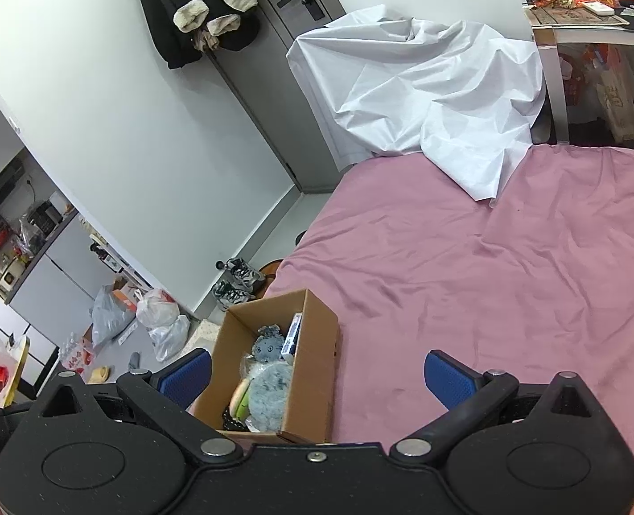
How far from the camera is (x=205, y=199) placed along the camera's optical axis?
143.1 centimetres

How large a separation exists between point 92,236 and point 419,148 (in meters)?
1.453

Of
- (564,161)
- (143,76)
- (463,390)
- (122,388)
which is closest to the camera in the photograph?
(122,388)

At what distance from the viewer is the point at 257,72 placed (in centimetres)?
130.2

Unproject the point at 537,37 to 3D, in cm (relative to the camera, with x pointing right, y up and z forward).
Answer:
(35.5, 36.1, 35.9)

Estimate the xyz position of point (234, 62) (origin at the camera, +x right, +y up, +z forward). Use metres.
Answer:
(-0.375, 0.897, 1.304)

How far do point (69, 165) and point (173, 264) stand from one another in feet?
2.048

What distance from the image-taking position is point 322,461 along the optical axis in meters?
0.053

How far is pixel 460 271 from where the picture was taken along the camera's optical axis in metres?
0.414

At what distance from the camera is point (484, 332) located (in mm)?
334

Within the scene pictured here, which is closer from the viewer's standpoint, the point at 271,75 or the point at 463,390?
the point at 463,390

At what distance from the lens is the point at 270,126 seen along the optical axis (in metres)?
1.558

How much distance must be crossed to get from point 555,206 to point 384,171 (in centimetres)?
36.6

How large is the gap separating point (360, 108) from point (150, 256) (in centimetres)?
102.7

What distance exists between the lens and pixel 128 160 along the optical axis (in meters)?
1.159

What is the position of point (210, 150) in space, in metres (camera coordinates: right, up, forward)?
(-0.484, 0.490, 1.418)

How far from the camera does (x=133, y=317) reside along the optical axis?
181.2cm

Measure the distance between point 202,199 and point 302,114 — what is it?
1.907 feet

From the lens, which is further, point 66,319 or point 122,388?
point 66,319

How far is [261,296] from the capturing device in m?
1.345

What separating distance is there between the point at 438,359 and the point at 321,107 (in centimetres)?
81.3

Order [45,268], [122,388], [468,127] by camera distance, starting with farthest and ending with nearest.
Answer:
[45,268] → [468,127] → [122,388]

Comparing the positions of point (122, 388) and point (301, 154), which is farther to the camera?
point (301, 154)
